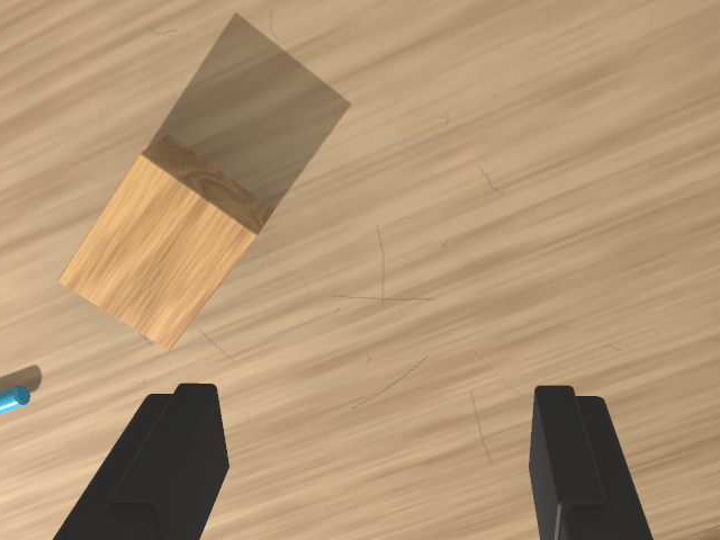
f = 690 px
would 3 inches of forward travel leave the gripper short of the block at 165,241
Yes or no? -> Yes
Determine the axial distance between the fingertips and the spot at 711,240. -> Approximately 5.2 inches
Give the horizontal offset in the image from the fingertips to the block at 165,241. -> 3.3 inches to the left
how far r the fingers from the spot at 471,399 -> Approximately 6.3 inches
